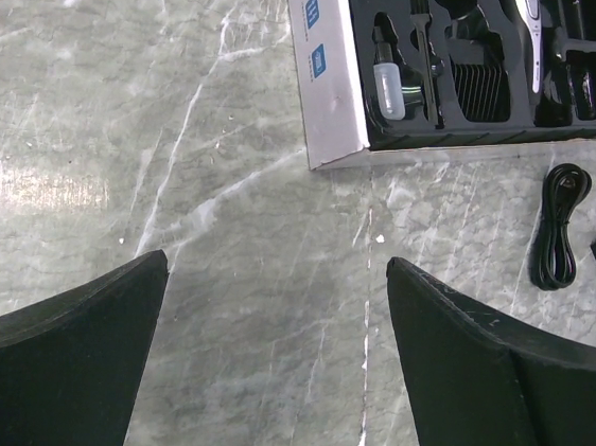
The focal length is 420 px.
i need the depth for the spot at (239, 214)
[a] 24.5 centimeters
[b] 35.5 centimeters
a
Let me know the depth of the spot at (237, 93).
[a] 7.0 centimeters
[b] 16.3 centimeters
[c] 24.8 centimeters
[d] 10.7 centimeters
c
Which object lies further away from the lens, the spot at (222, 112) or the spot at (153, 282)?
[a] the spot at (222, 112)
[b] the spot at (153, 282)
a
